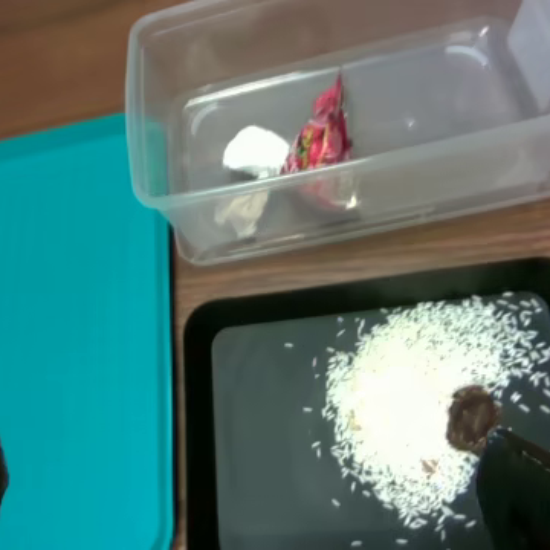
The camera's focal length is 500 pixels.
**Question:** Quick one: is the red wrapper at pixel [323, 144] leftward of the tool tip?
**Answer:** No.

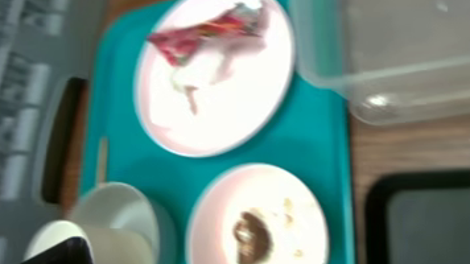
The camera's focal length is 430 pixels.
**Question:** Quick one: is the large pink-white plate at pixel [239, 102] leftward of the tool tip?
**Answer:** Yes.

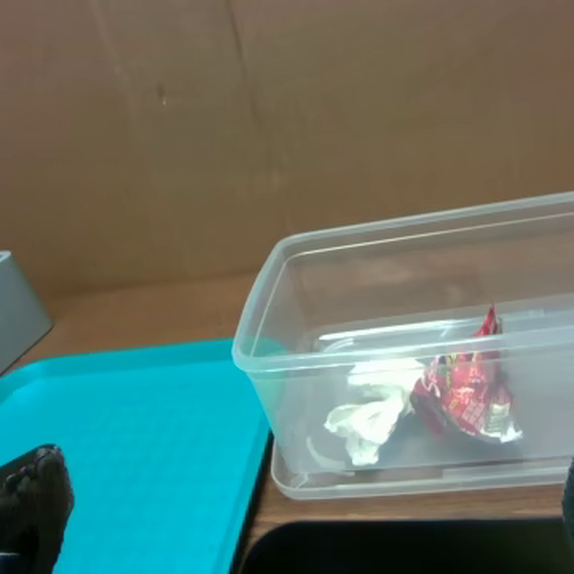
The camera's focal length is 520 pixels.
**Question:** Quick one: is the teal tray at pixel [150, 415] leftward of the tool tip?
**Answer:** Yes.

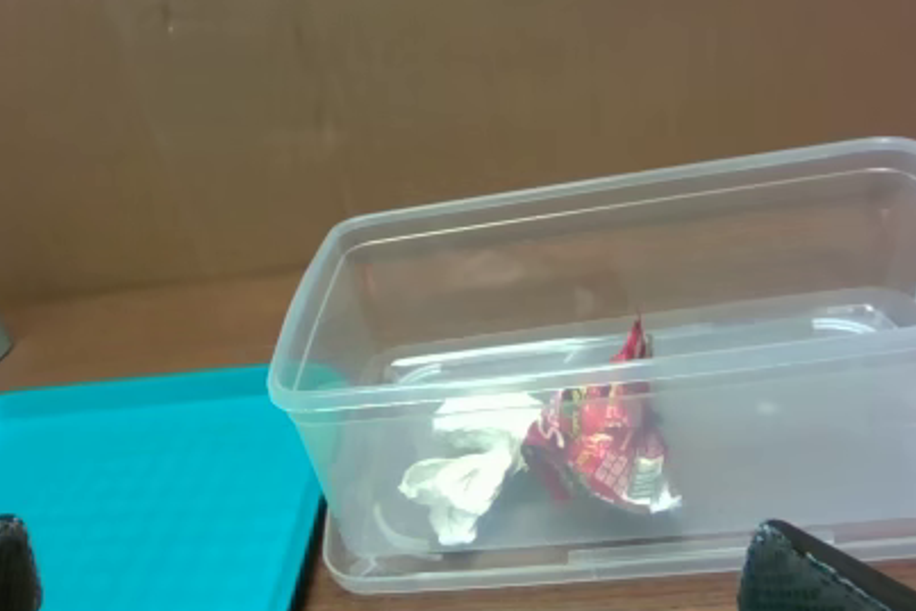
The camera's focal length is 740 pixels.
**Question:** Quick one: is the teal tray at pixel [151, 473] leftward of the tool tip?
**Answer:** Yes.

